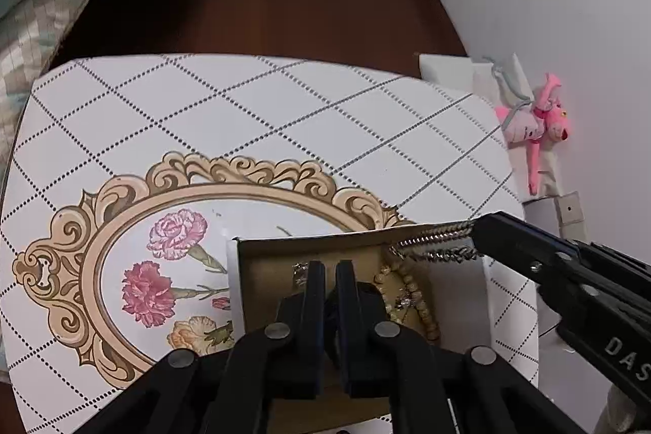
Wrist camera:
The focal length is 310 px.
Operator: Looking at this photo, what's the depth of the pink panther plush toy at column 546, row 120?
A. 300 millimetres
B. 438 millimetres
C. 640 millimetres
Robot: C. 640 millimetres
